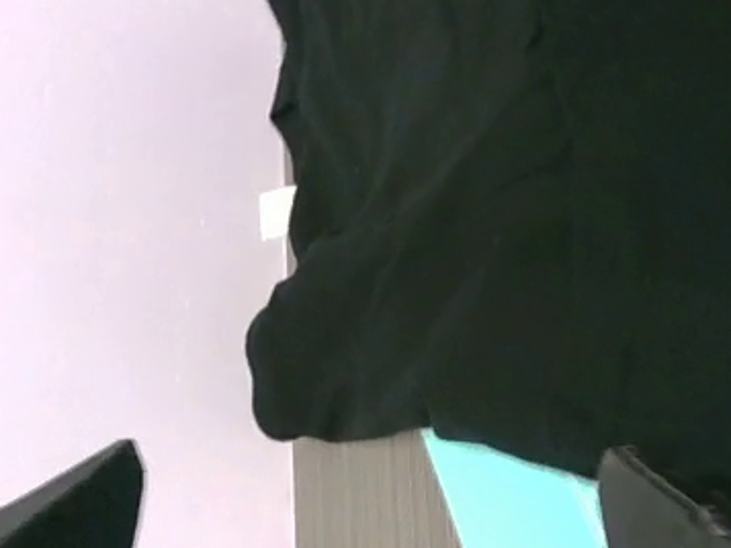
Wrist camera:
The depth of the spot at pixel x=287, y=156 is 52.9 cm.
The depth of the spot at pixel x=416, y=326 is 32.2 cm.
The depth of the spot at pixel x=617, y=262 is 23.2 cm.
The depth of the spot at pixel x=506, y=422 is 26.3 cm.
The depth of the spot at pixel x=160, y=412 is 47.1 cm.
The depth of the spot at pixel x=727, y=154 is 19.9 cm.
